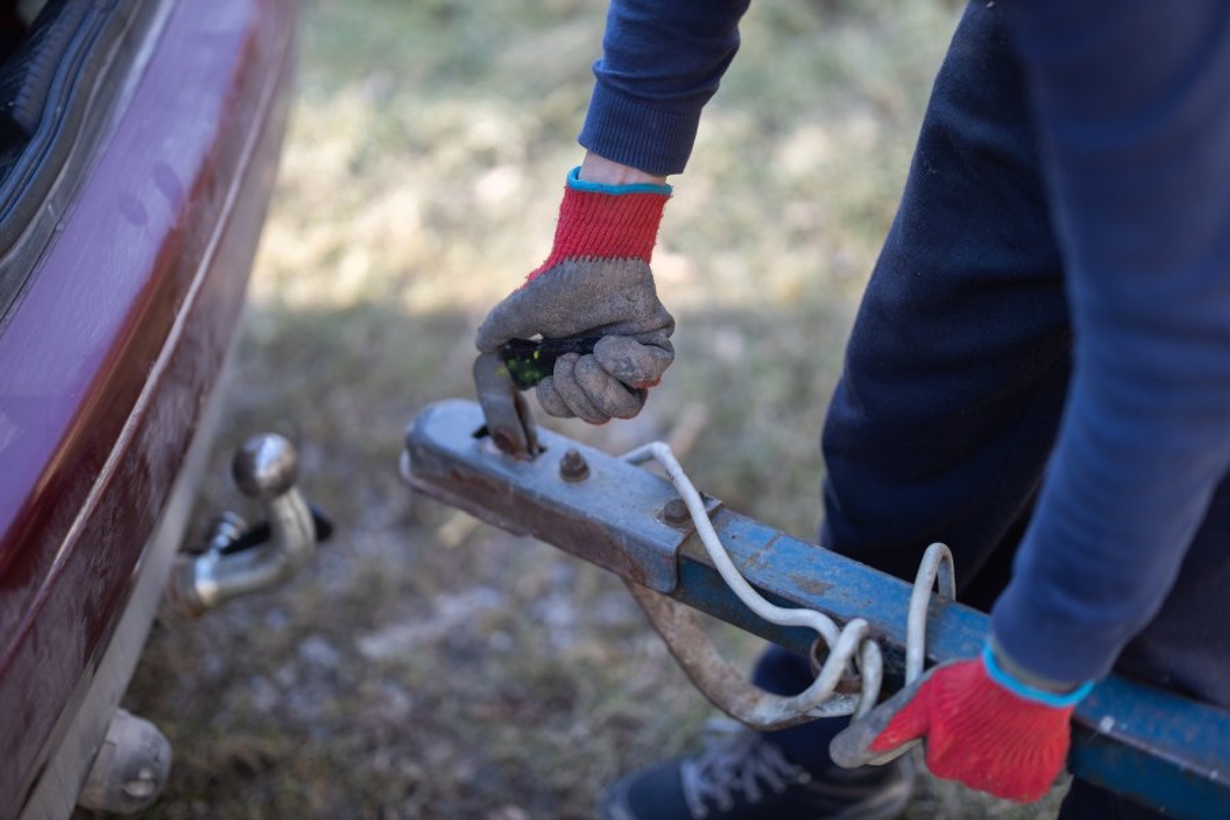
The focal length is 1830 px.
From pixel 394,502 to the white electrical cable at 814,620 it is 92 centimeters.
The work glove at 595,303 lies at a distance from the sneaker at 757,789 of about 52 centimeters.
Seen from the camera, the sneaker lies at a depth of 155 centimeters.
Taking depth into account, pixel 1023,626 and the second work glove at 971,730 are 9 centimeters apart.
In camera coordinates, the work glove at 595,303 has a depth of 124 centimeters.
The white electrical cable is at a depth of 114 centimeters.
